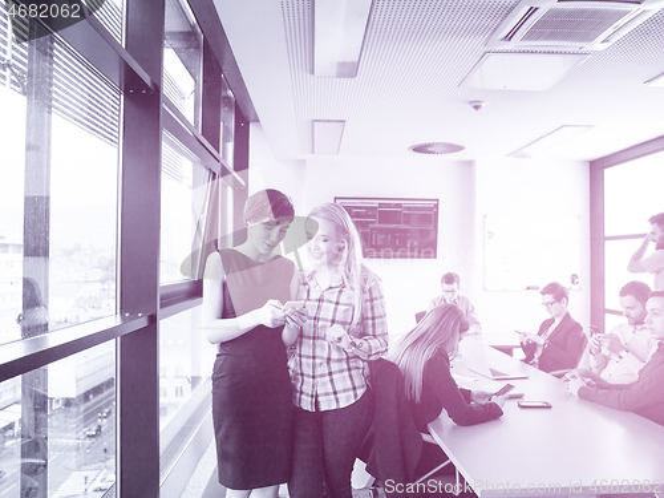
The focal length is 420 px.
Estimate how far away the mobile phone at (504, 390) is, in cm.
245.8
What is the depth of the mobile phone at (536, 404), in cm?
223.0
